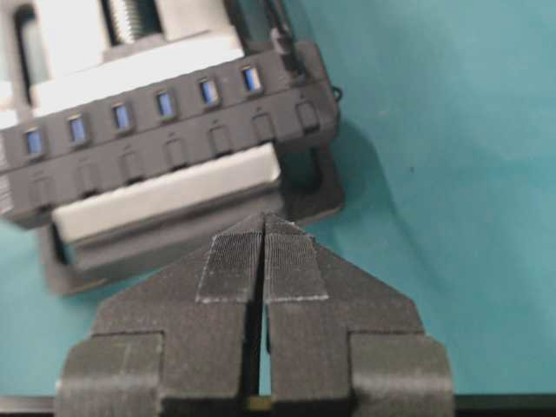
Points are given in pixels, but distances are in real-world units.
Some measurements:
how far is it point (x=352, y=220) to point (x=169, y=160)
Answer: 4 inches
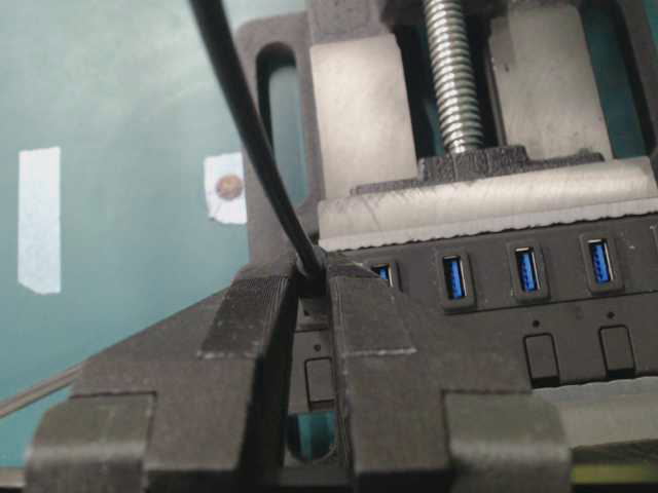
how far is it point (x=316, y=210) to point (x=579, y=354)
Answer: 4 inches
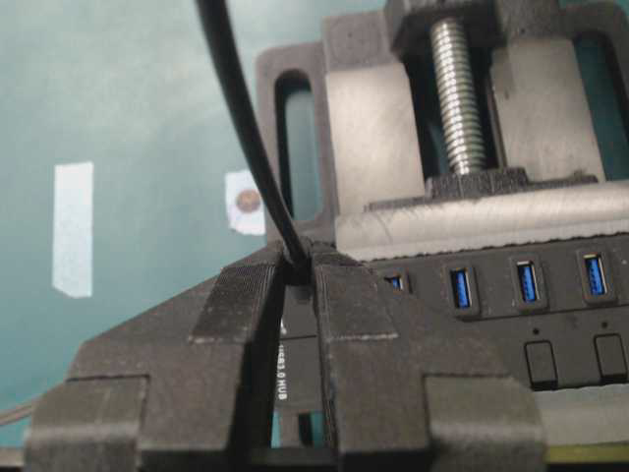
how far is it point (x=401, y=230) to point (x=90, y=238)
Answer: 6 inches
